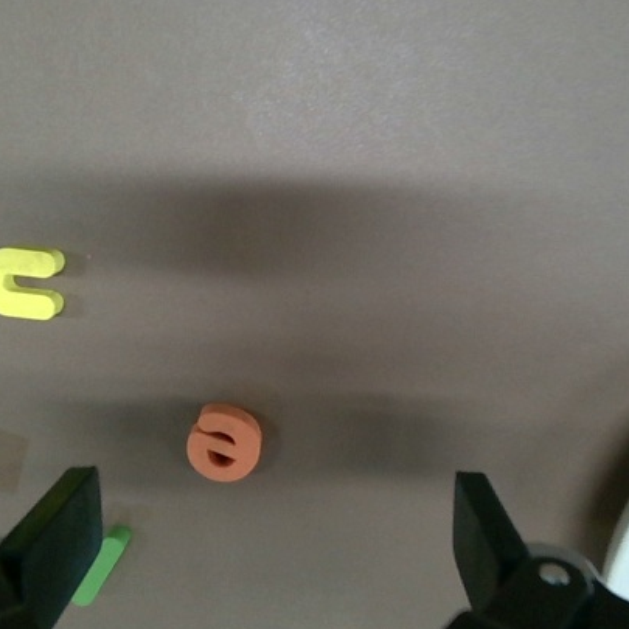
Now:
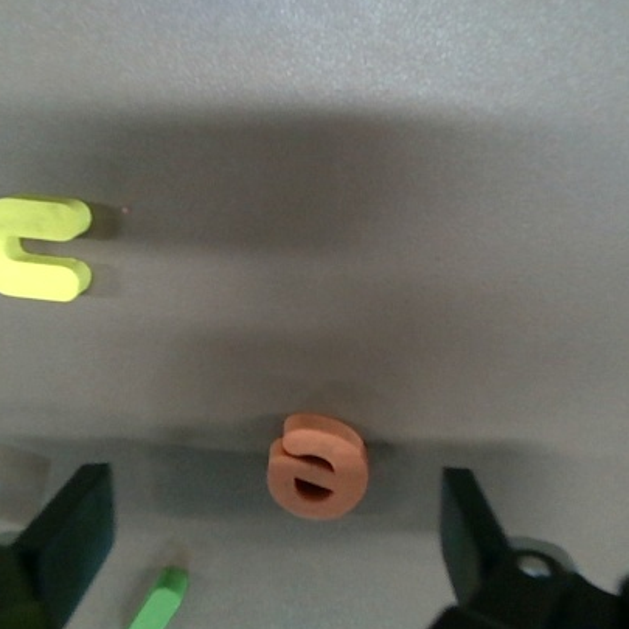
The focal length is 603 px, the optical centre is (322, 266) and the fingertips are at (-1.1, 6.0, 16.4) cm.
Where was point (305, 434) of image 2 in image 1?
[214, 416]
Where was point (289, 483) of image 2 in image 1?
[203, 453]
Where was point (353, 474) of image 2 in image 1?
[249, 446]
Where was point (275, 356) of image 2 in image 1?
[195, 359]
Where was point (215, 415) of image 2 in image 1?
[150, 402]
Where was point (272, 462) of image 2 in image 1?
[191, 437]
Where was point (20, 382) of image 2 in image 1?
[9, 380]
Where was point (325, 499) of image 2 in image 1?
[230, 465]
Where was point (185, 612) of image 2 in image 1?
[128, 559]
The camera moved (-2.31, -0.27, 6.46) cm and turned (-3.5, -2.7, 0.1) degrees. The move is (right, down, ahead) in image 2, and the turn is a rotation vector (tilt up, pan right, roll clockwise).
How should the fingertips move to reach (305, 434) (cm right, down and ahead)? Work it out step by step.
Same point in image 1: (214, 416)
Lens distortion: small
With the camera's turn undone = (214, 416) rotated by (3.5, 2.7, -0.1) degrees = (245, 377)
Shift in x = 245 - 305 = -60 px
Pixels from centre = 245 - 322 = -77 px
Depth = (focal length · move right - pixels from centre · move ahead) / shift = (603 · (-2.31) - (-77) · 6.46) / (-60) = (-1392.93 - (-497.42)) / (-60) = -895.51 / (-60) = 14.9 cm
Right of the camera = (x - centre x) · depth / focal length = (305 - 322) · 14.9 / 603 = -0.4 cm
Down from the camera = (y - centre y) · depth / focal length = (434 - 266) · 14.9 / 603 = 4.2 cm
Offset = (right, down, depth) - fingertips = (-0.4, 4.2, 14.9) - (-1.1, 6.0, 16.4) = (0.7, -1.8, -1.5) cm
Between the fingers? no
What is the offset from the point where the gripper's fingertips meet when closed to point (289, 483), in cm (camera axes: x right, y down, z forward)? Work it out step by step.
Same point in image 1: (203, 453)
Lens distortion: small
With the camera's turn undone = (203, 453) rotated by (3.5, 2.7, -0.1) degrees = (234, 412)
Shift in y = 412 - 483 = -71 px
Pixels from centre = 412 - 266 = 146 px
Depth = (focal length · move down - pixels from centre · move ahead) / shift = (603 · (-0.27) - 146 · 6.46) / (-71) = (-162.81 - 943.16) / (-71) = -1105.97 / (-71) = 15.6 cm
Right of the camera = (x - centre x) · depth / focal length = (289 - 322) · 15.6 / 603 = -0.9 cm
Down from the camera = (y - centre y) · depth / focal length = (483 - 266) · 15.6 / 603 = 5.6 cm
Offset = (right, down, depth) - fingertips = (-0.9, 5.6, 15.6) - (-1.1, 6.0, 16.4) = (0.2, -0.4, -0.8) cm
Between the fingers? yes
